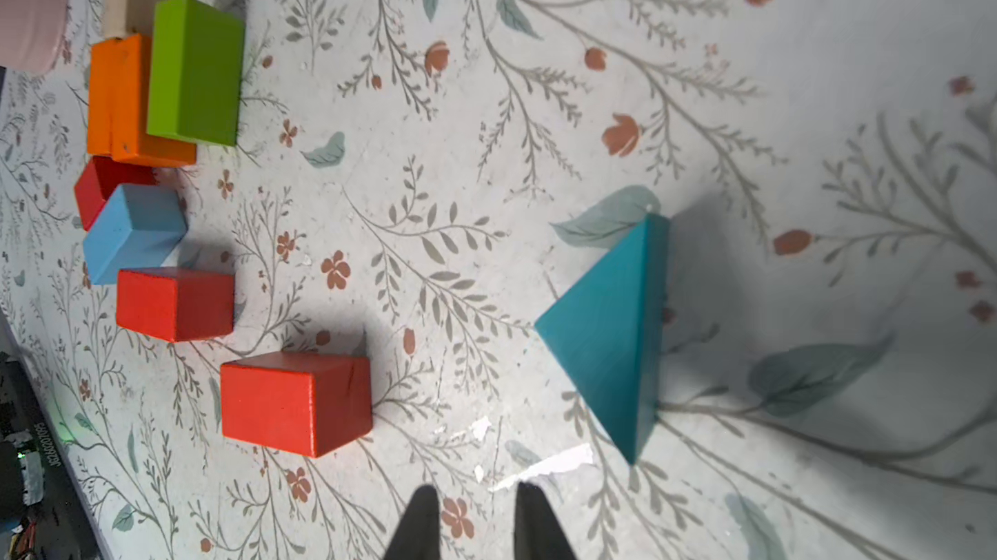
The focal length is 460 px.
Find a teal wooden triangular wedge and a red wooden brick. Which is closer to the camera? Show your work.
Teal wooden triangular wedge: pixel (611, 330), depth ≈ 11.1 cm
Red wooden brick: pixel (296, 402), depth ≈ 17.3 cm
Depths: 11.1 < 17.3
Answer: teal wooden triangular wedge
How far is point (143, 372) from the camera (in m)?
0.290
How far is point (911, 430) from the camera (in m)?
0.106
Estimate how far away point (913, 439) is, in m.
0.106
